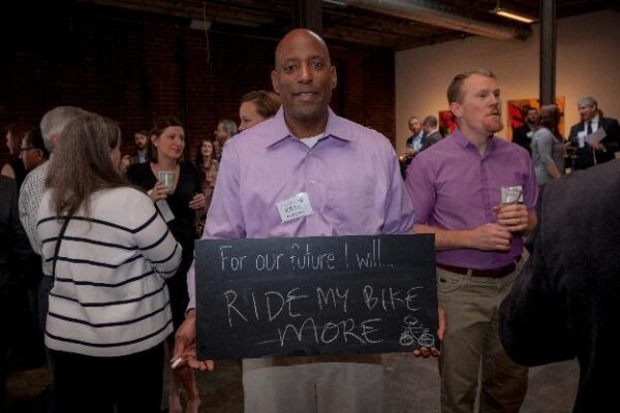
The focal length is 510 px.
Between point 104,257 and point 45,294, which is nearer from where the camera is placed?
point 104,257

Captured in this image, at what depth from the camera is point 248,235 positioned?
1.65 meters

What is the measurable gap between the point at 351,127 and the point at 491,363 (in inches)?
48.0

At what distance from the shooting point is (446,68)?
1156 centimetres

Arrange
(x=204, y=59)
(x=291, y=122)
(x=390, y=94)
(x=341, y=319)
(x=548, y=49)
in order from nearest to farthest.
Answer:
1. (x=341, y=319)
2. (x=291, y=122)
3. (x=548, y=49)
4. (x=204, y=59)
5. (x=390, y=94)

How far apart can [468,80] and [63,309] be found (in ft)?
6.12

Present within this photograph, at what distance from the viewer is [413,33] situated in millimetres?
11312

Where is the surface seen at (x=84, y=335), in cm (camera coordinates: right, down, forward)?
(-79, 45, 179)

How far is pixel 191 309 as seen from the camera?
1.48m

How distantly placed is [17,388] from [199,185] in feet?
5.84

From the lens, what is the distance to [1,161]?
7055 mm

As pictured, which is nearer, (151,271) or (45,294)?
(151,271)

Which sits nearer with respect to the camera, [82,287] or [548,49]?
[82,287]

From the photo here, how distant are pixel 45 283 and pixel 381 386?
1.56 m

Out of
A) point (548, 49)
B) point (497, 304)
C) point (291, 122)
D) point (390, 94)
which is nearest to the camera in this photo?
point (291, 122)

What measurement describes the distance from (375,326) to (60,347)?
1152 millimetres

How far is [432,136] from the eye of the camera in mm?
7117

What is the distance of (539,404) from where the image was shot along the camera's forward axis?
291 cm

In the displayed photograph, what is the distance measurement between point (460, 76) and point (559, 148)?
3767mm

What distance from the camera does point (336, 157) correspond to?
167 centimetres

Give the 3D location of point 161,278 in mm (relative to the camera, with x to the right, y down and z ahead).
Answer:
(-568, 275, 1963)

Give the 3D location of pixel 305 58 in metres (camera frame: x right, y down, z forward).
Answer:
(-0.01, -0.48, 1.65)

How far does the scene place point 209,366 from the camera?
1.42m
